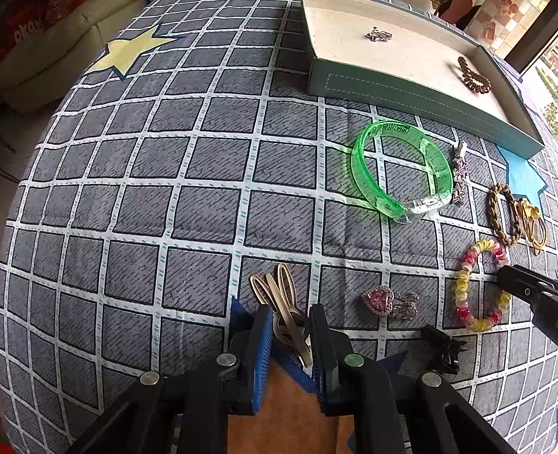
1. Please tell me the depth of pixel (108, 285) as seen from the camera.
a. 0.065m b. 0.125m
b
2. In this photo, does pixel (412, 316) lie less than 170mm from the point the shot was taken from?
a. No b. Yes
b
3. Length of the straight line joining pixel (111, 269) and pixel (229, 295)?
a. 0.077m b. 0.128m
a
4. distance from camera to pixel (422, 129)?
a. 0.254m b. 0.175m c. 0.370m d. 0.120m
b
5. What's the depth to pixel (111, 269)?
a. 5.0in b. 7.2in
a
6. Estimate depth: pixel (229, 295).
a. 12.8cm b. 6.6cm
a
